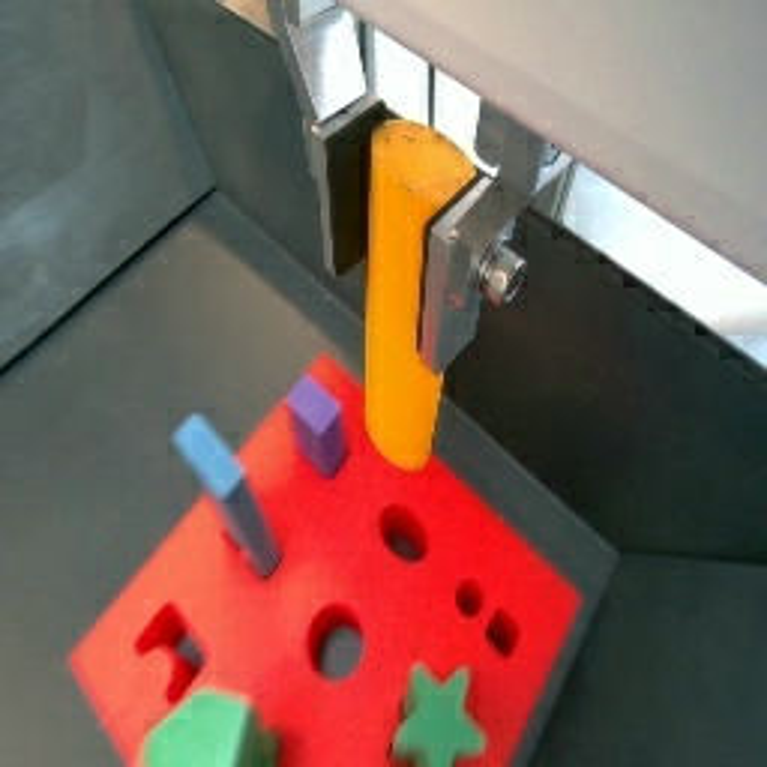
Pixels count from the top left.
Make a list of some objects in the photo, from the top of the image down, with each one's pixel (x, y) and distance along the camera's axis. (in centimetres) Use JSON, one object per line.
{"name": "purple block", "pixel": [316, 414], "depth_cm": 29.9}
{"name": "blue block", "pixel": [217, 468], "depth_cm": 23.0}
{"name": "red shape sorter board", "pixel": [429, 573], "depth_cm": 30.7}
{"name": "green star block", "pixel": [435, 729], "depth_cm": 18.2}

